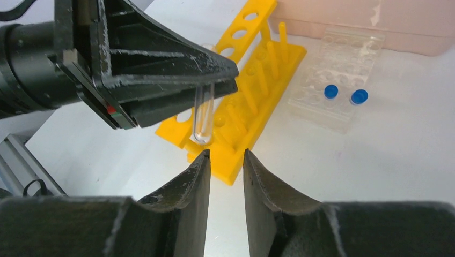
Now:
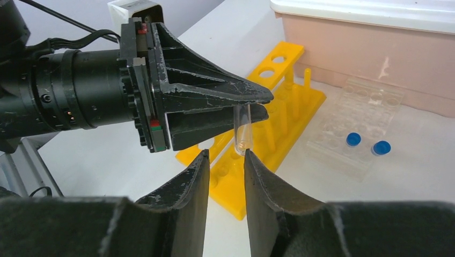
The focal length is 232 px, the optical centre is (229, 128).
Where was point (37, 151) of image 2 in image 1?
[25, 145]
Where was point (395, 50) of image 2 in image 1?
out of view
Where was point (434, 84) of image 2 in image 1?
[414, 22]
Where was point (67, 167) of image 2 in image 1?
[57, 158]
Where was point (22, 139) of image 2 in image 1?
[7, 135]
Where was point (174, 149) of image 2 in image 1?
[141, 126]
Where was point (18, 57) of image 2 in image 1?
moved
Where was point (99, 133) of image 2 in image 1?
[82, 119]
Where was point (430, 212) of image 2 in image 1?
on the gripper
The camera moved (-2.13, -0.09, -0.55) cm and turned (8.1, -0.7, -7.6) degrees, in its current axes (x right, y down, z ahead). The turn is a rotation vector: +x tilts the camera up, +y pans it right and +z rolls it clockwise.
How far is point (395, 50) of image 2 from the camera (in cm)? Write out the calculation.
Match in image 1: out of view, so can't triangulate
Estimated depth ≈ 26.3 cm
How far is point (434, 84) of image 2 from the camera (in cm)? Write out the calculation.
Match in image 1: (414, 22)
Lens distortion: small
Without the rotation = (414, 22) rotated by (-8.1, 0.7, 7.6) degrees = (420, 83)
Parallax in x = 420 - 434 = -14 px
Pixels from centre = 420 - 229 = 191 px
Depth = (focal length × move right - pixels from centre × move ahead) / parallax = (232 × (-2.13) - 191 × (-0.55)) / (-14) = (-494.16 - (-105.05)) / (-14) = -389.11 / (-14) = 27.8 cm
